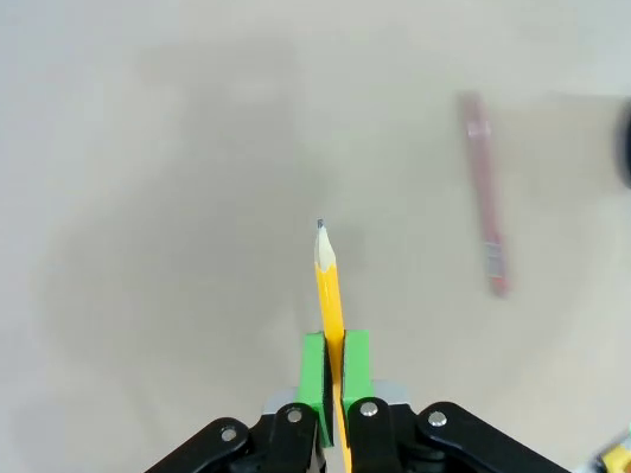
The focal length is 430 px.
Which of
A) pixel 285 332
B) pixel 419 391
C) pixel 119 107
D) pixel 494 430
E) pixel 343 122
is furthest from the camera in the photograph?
pixel 419 391

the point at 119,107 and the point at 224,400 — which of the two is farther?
the point at 224,400

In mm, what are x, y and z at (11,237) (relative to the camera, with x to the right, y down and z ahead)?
(-176, 0, 206)

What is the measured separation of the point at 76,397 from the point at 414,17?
0.312 meters

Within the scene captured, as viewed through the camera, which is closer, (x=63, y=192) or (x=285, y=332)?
(x=63, y=192)

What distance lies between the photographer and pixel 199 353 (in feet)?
0.806

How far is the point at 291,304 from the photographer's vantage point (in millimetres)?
250

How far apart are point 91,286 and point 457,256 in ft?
0.733

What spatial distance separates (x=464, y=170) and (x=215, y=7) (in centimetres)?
17.3

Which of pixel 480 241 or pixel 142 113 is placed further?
pixel 480 241

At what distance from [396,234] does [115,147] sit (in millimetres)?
167

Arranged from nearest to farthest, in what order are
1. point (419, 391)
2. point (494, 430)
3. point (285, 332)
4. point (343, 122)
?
1. point (494, 430)
2. point (343, 122)
3. point (285, 332)
4. point (419, 391)

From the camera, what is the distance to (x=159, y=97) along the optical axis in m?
0.208

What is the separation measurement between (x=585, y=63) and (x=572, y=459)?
0.393m

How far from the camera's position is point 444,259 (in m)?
0.264

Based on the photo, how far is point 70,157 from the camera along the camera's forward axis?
0.205 m

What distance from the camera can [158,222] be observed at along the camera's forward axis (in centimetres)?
22.3

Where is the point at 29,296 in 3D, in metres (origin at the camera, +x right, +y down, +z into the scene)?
(-0.171, 0.035, 0.215)

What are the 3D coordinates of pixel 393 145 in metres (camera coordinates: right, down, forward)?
(0.044, -0.052, 0.239)

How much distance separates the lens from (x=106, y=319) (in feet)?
0.750

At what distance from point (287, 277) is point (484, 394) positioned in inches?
7.32

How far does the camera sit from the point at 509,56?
0.239m

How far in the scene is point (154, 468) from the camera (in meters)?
0.090
